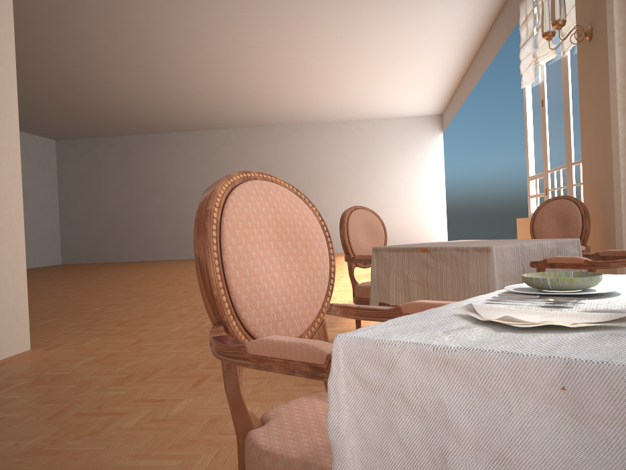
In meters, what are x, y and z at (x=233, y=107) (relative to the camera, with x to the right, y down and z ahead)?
(-2.04, -3.29, 15.31)

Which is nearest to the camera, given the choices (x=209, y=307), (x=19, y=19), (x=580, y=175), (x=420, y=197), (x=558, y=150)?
(x=209, y=307)

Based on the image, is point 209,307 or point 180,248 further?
point 180,248

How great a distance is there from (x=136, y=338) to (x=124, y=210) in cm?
1505

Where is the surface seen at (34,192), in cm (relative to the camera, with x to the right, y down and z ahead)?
(-837, -128, 1779)

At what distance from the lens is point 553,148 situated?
641 centimetres

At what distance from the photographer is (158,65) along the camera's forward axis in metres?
11.2

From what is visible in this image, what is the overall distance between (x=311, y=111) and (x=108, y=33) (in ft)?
25.2

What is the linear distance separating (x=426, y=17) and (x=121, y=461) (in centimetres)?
865

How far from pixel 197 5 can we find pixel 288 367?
834cm

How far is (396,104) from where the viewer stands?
52.0 feet

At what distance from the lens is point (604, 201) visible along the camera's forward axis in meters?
3.66

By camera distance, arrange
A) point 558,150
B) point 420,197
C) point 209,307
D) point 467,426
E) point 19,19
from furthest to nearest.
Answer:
point 420,197
point 19,19
point 558,150
point 209,307
point 467,426

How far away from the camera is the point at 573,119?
572 centimetres

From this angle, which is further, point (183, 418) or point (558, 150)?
point (558, 150)

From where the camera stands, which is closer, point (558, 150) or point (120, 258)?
point (558, 150)

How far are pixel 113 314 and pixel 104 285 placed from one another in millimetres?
3997

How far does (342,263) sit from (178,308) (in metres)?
6.87

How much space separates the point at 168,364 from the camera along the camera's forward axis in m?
3.65

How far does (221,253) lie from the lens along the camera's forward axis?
119 centimetres

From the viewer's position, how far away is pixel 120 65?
1107cm

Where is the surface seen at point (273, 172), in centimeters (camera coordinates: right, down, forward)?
(-122, -193, 1830)

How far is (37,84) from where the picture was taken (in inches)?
479
